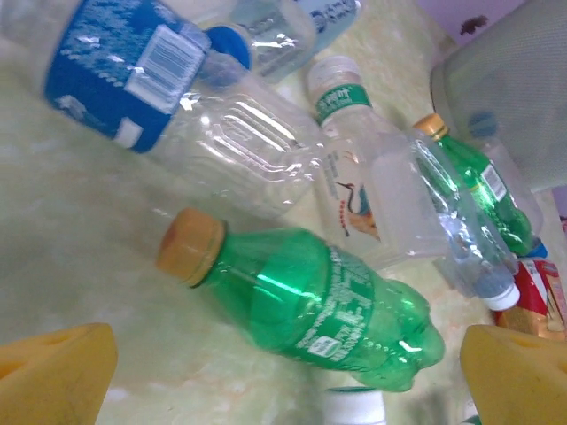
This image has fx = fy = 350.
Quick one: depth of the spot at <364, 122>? 23.6 centimetres
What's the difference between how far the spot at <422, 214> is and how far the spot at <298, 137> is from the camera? 5.3 centimetres
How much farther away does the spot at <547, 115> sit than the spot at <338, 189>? 11.6 centimetres
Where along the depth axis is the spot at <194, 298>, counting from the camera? 17.5 centimetres
